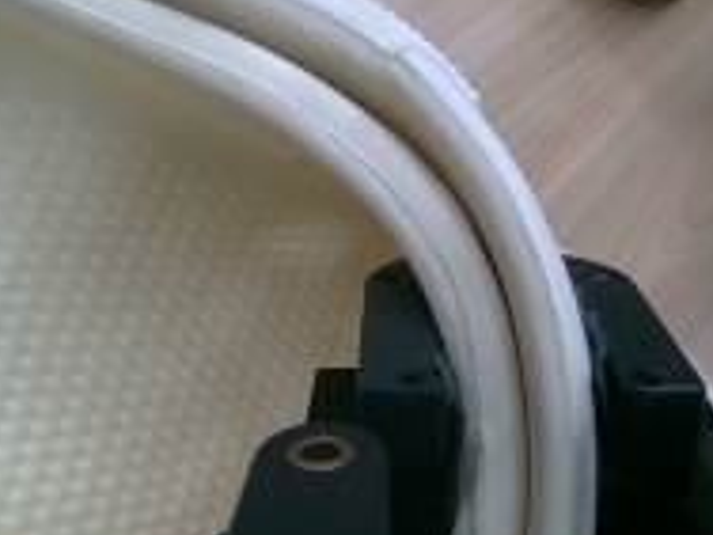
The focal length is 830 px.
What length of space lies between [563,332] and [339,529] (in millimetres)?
34

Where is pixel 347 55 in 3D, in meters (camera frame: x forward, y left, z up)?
(0.091, 0.001, 0.023)

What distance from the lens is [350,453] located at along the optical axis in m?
0.072

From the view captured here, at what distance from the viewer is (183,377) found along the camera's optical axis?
0.147 meters

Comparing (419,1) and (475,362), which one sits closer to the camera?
(475,362)

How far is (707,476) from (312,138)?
0.170 ft

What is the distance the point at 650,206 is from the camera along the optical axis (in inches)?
10.86

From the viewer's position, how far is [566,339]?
0.274 ft

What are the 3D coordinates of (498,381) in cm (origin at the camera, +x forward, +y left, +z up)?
(8.5, -1.5, -1.2)

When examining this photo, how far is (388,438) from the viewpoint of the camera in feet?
0.256

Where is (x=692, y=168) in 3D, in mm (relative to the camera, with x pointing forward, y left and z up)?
(286, -119, 35)

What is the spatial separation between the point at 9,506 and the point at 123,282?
0.133ft

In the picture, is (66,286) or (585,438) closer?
(585,438)

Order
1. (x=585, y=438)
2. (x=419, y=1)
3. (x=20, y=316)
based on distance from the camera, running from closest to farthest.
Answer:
(x=585, y=438) → (x=20, y=316) → (x=419, y=1)

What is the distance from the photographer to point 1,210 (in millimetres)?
137

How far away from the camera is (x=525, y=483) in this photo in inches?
3.26

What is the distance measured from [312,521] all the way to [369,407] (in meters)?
0.017

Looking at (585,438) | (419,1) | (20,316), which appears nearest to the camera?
(585,438)

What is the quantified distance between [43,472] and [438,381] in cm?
8.7

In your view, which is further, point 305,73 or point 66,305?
point 66,305

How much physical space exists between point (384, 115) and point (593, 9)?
0.228 meters

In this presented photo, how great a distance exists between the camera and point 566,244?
0.854ft

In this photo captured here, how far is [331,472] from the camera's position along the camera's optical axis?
0.069 meters
